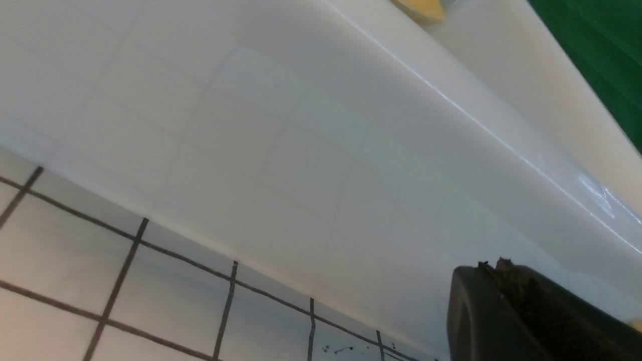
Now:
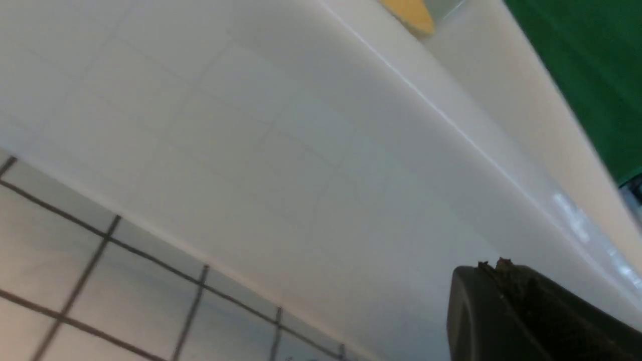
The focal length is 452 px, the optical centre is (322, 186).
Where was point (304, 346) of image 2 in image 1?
[339, 334]
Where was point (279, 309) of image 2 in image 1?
[311, 299]
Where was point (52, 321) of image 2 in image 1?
[95, 323]
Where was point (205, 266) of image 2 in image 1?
[235, 263]
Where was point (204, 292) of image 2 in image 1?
[237, 287]
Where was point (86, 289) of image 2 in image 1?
[123, 291]
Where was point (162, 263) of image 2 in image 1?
[193, 261]
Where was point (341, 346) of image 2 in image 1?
[376, 332]
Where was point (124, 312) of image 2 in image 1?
[162, 311]
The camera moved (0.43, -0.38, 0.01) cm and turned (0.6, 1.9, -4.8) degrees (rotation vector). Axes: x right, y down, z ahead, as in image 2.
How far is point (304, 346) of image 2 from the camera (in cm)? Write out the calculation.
In image 1: (339, 334)
Lens distortion: small
Without the rotation = (339, 334) rotated by (-0.6, -1.9, 4.8) degrees = (311, 339)
Parallax in x = 311 - 304 = 7 px, too small to triangulate
Depth by eye ≈ 25.6 cm
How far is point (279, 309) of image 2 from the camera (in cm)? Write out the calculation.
In image 1: (311, 299)
Lens distortion: small
Without the rotation = (311, 299) rotated by (-0.6, -1.9, 4.8) degrees = (286, 302)
Parallax in x = 286 - 279 = 7 px, too small to triangulate
Depth by eye ≈ 25.7 cm
